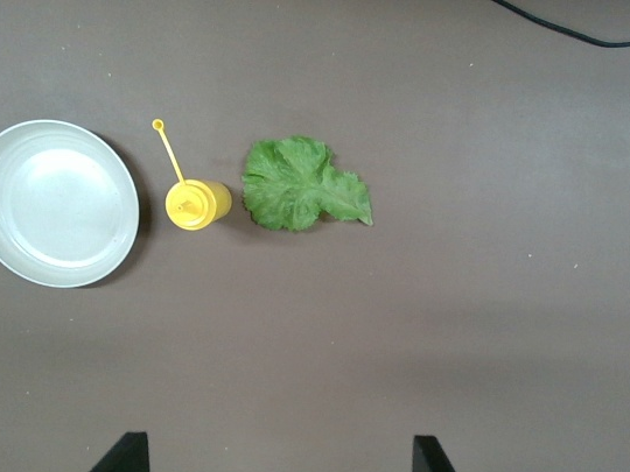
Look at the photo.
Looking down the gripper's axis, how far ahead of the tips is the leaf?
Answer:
0.41 m.
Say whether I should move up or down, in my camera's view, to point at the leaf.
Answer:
Up.
